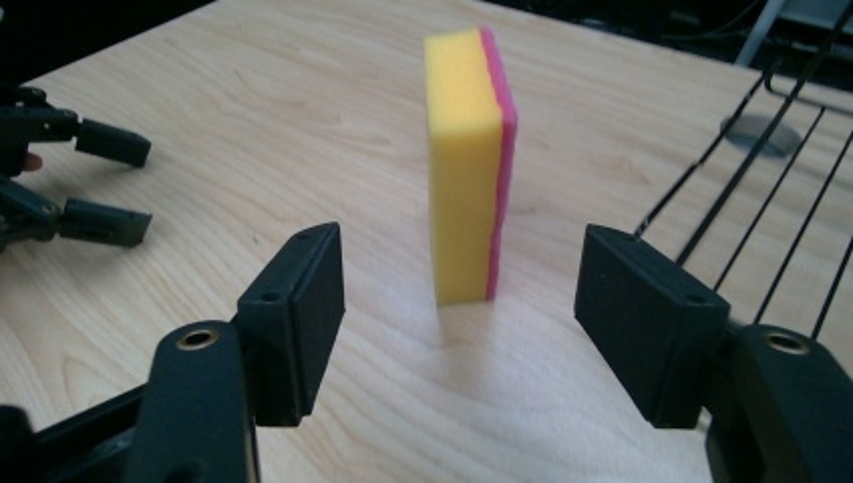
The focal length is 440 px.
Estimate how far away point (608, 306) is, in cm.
9.2
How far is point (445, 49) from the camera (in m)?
0.17
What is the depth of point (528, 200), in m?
0.27
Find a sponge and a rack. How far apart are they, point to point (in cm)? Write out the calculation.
Sponge: at (467, 168), depth ~ 15.4 cm
Rack: at (785, 182), depth ~ 26.8 cm
Difference across the image ~ 20.8 cm
Depth difference = 26.8 - 15.4 = 11.4 cm
Straight-line distance = sqrt(difference across the image**2 + depth difference**2) = sqrt(20.8**2 + 11.4**2) = 23.7 cm
